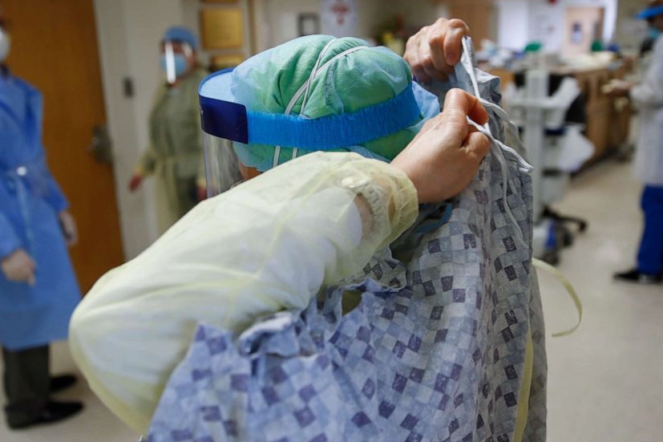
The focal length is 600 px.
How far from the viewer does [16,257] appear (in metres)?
1.86

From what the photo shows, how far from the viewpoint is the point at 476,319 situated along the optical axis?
62 cm

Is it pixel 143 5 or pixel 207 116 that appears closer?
pixel 207 116

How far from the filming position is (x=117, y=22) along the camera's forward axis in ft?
9.18

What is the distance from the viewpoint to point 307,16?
17.8 feet

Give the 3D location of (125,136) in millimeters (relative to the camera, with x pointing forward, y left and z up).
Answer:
(2953, 1033, 422)

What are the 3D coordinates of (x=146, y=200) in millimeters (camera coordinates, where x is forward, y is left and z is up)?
(3057, 958, 108)

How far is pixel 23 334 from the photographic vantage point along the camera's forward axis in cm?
203

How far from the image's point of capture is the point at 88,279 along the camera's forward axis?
118 inches

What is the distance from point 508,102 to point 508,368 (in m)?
2.92

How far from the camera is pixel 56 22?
2.68m

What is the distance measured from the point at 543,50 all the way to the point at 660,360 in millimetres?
3854

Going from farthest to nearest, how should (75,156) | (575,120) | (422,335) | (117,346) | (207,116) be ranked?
(575,120), (75,156), (207,116), (422,335), (117,346)

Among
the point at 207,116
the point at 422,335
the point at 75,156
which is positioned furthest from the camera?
the point at 75,156

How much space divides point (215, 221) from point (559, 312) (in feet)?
7.87

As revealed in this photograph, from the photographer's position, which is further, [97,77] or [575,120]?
[575,120]

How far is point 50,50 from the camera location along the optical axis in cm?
267

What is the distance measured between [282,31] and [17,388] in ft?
13.1

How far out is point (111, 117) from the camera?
2957mm

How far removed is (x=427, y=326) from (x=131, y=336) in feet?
1.00

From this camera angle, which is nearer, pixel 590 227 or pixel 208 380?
pixel 208 380

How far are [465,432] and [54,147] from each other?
2.61 m

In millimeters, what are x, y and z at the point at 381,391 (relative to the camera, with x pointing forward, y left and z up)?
(598, -49, -170)
